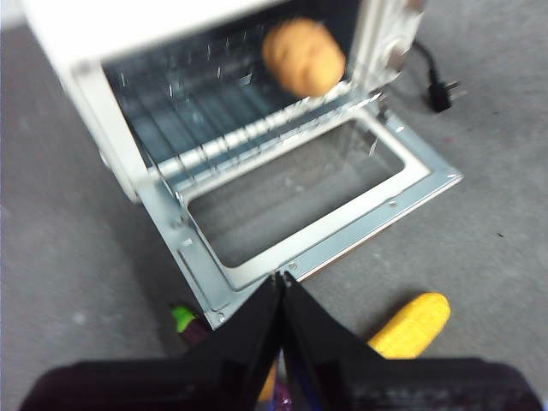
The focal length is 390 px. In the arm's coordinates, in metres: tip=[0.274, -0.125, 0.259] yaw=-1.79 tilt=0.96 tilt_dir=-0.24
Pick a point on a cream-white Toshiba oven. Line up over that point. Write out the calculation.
Cream-white Toshiba oven: at (258, 180)
Going straight down, the gripper lands at: (278, 408)
Offset right in the image ≈ -0.022 m
Offset up in the image ≈ 0.234 m
Image right, in the arm's axes = (cos(yaw), sin(yaw)) = (cos(-1.79), sin(-1.79)) = (-0.217, -0.976)
Image up, in the arm's axes = (-sin(yaw), cos(yaw)) = (0.976, -0.217)
Move = offset right · image right + offset up · image up = -0.022 · (-0.217, -0.976) + 0.234 · (0.976, -0.217) = (0.233, -0.029) m
Goal = tip + move = (0.274, -0.125) + (0.233, -0.029) = (0.507, -0.154) m
Length of the move = √(0.233² + (-0.029)²) = 0.235 m
Lined up to begin with (within 0.02 m)? 0.235 ≥ 0.02, so no
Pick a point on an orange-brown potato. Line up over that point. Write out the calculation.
Orange-brown potato: at (303, 56)
Going straight down, the gripper lands at: (278, 408)
Offset right in the image ≈ 0.026 m
Offset up in the image ≈ 0.299 m
Image right, in the arm's axes = (cos(yaw), sin(yaw)) = (cos(-1.79), sin(-1.79)) = (-0.217, -0.976)
Image up, in the arm's axes = (-sin(yaw), cos(yaw)) = (0.976, -0.217)
Move = offset right · image right + offset up · image up = 0.026 · (-0.217, -0.976) + 0.299 · (0.976, -0.217) = (0.286, -0.090) m
Goal = tip + move = (0.274, -0.125) + (0.286, -0.090) = (0.560, -0.215) m
Length of the move = √(0.286² + (-0.090)²) = 0.300 m
Lined up to begin with (within 0.02 m)? 0.300 ≥ 0.02, so no
